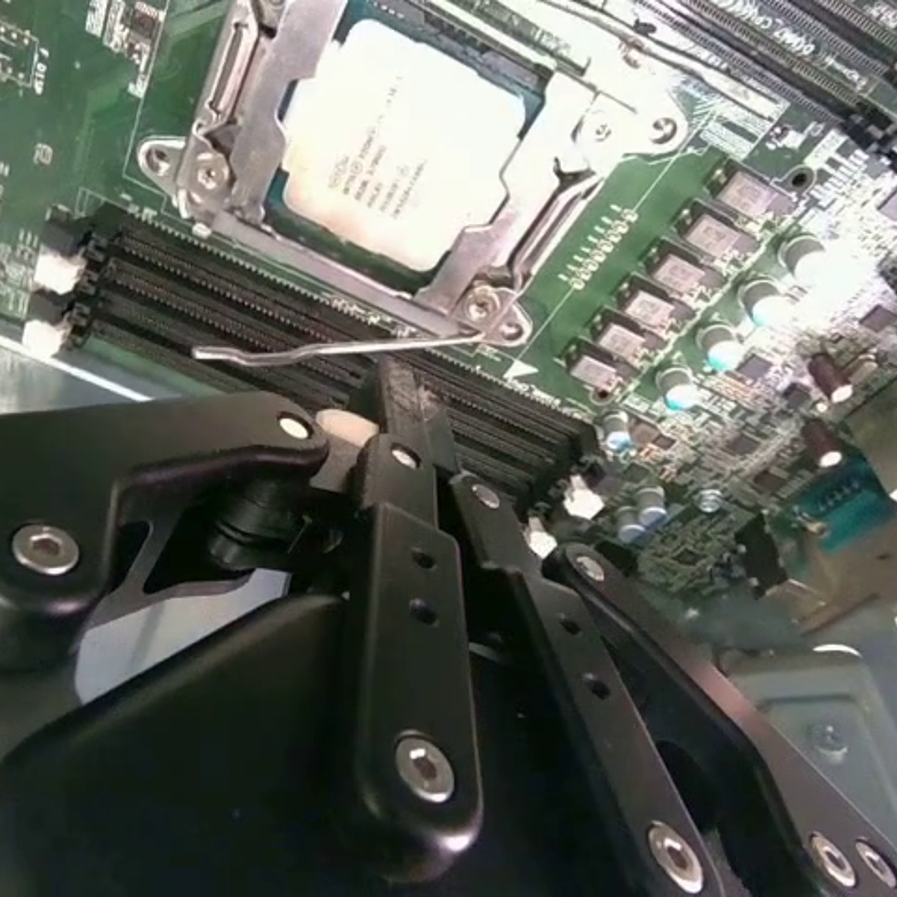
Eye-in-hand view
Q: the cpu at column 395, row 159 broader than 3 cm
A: Yes.
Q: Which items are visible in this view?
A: The view includes a black gripper, a green circuit board, a processor in a metal socket frame, a bent metal lever, black memory slots and several cylindrical capacitors.
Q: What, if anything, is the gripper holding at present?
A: The gripper does not appear to be holding anything, and its jaws are positioned in front of the black memory slots.
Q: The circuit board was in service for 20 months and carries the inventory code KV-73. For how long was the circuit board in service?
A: The circuit board was in service for 20 months.
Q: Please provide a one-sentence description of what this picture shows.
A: A black robotic gripper reaches towards a green computer motherboard on which a processor sits in a metal socket beside rows of black memory slots.
